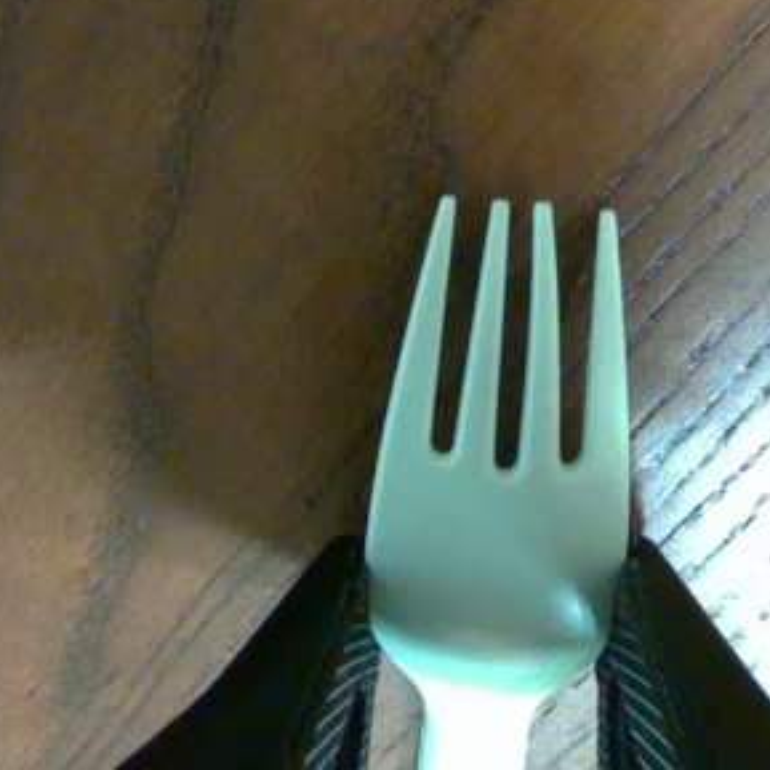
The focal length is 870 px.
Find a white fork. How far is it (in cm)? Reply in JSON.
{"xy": [496, 544], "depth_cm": 8.3}
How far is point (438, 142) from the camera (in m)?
0.083
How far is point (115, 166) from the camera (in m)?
0.086
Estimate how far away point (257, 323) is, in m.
0.090
